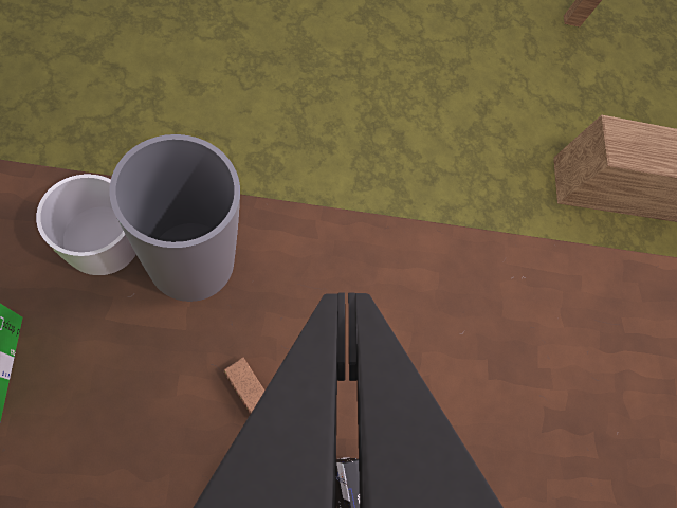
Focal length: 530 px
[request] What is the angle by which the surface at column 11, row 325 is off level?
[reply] 90 degrees
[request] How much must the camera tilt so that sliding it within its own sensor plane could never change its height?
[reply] 23 degrees
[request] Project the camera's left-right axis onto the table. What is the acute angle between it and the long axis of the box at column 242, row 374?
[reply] 55 degrees
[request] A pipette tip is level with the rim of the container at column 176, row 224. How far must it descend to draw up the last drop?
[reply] 15.3 centimetres
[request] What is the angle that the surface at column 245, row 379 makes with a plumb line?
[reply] 90 degrees
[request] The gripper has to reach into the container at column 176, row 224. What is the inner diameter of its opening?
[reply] 8.2 centimetres
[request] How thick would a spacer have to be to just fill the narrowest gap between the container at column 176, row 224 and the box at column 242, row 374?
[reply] 6.9 centimetres
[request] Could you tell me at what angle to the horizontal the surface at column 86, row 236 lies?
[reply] 0 degrees
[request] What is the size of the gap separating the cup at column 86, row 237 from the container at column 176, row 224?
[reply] 0.5 centimetres
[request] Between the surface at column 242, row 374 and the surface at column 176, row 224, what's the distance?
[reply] 16.3 centimetres
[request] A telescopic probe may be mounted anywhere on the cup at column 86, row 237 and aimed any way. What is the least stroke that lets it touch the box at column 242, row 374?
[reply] 13.9 centimetres
